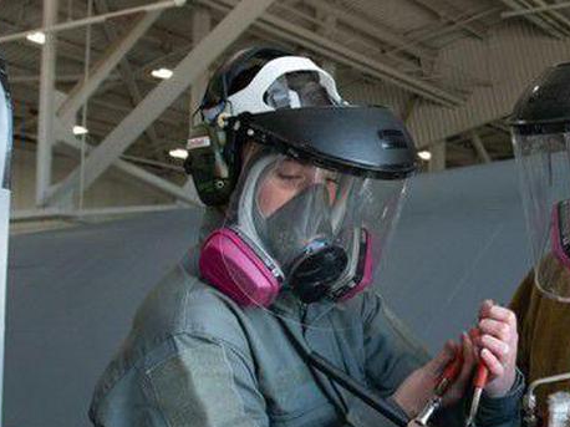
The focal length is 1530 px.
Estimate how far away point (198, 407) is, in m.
1.891
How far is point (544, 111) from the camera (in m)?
1.839
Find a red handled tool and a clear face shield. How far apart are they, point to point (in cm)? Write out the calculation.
Red handled tool: at (442, 387), depth ≈ 203.9 cm
Clear face shield: at (306, 230), depth ≈ 205.4 cm
Gap in the image plane ≈ 27.8 cm
Depth gap = 205.4 - 203.9 = 1.5 cm
Distance = √(gap in the image plane² + depth gap²) = √(27.8² + 1.5²) = 27.8 cm
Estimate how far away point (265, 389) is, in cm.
202.0
